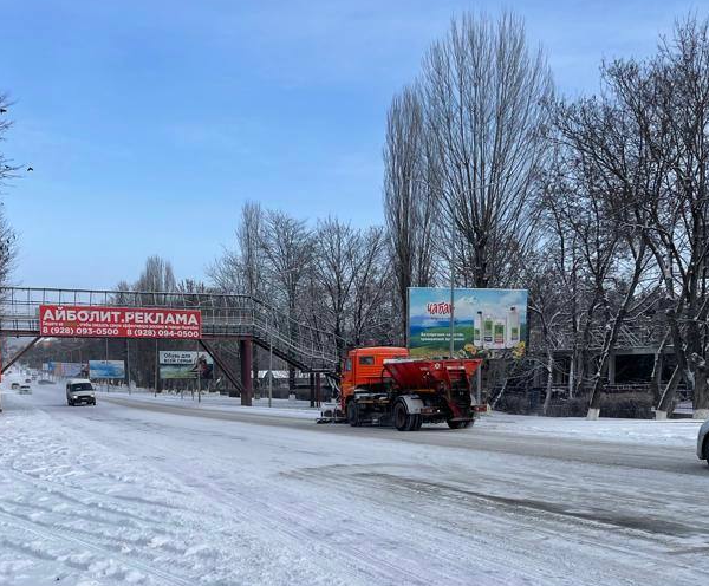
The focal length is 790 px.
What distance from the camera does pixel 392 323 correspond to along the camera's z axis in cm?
5335

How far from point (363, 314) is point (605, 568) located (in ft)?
159

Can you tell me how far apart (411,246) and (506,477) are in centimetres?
3149

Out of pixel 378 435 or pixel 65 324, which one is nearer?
pixel 378 435

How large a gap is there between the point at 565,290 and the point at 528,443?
26.6 m

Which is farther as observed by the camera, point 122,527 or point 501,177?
point 501,177

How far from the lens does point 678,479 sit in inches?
453

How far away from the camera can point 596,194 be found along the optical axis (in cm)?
3007

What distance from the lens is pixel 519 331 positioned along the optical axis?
33.4m

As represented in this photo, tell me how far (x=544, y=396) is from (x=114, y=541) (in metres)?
50.5

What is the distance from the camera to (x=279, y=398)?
7058 cm

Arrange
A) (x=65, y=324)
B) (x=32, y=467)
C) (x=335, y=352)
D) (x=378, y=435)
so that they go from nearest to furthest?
(x=32, y=467), (x=378, y=435), (x=65, y=324), (x=335, y=352)

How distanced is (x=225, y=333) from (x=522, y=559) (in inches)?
1669

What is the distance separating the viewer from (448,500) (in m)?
9.77

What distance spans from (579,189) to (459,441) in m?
15.8

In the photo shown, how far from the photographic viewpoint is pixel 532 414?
4331 centimetres

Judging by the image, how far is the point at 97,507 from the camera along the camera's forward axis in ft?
30.2

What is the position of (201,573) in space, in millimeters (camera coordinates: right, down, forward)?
(-1190, 2182, 6200)

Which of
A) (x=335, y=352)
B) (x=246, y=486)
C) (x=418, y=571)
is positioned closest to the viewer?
(x=418, y=571)

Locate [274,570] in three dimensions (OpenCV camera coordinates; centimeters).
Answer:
(-63, 220, 634)

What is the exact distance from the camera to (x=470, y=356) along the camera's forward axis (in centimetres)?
3346

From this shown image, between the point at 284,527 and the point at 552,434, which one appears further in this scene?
the point at 552,434

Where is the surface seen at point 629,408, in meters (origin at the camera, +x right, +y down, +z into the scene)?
(13.46, 5.64, 38.82)
